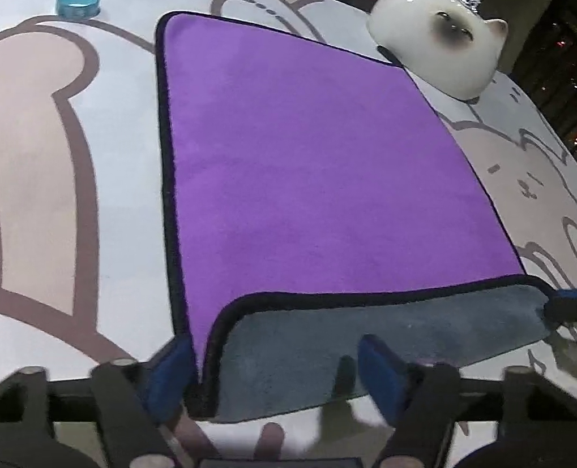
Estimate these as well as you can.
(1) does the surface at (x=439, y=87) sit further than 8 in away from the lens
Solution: yep
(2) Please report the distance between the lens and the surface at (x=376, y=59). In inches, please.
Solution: 17.5 in
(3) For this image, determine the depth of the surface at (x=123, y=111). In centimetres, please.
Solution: 24.3 cm
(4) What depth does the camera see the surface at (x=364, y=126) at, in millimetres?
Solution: 341 mm
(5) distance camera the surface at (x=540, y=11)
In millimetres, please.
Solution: 2274 mm
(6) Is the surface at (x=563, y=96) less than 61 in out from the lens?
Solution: nope
